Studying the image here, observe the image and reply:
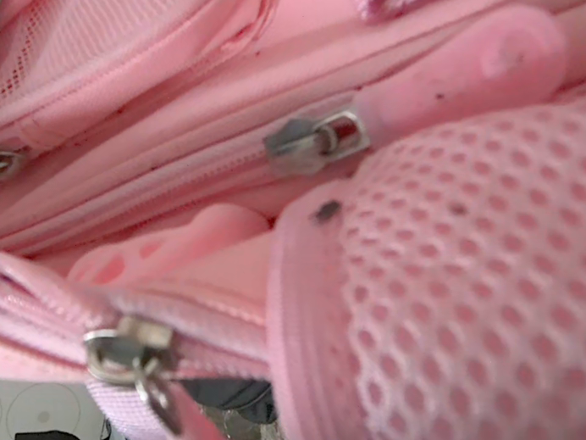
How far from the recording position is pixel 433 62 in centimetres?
10.0

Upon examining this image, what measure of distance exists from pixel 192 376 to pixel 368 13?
2.87 inches

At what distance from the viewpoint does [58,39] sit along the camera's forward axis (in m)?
0.154

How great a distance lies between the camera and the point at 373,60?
0.115 m

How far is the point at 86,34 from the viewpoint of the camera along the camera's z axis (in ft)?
0.487

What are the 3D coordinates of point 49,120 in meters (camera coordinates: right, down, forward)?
(-0.067, -0.025, 0.147)

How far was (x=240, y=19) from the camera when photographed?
0.134 m

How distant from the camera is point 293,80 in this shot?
0.402 ft

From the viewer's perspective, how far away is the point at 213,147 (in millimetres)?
127

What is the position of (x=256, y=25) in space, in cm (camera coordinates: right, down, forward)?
(-1.0, -4.5, 13.6)

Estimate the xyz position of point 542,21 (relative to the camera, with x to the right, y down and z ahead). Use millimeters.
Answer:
(37, -29, 91)

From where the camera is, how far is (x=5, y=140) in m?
0.151

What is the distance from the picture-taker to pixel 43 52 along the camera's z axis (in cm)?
15.6
